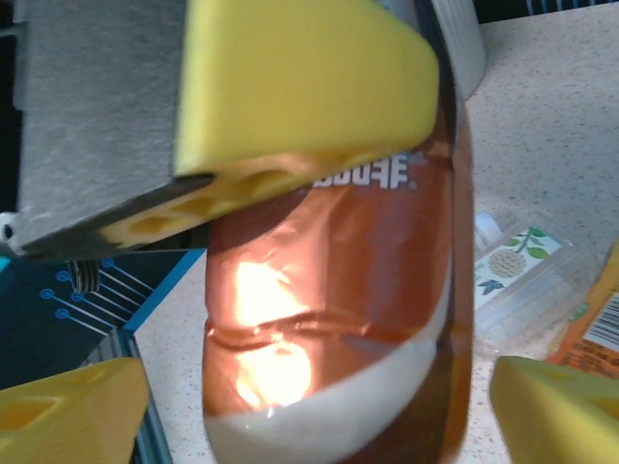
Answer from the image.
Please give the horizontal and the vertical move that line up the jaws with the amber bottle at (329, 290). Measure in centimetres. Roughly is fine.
right: 0 centimeters / up: 4 centimeters
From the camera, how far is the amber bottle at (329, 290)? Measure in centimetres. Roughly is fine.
about 6 centimeters
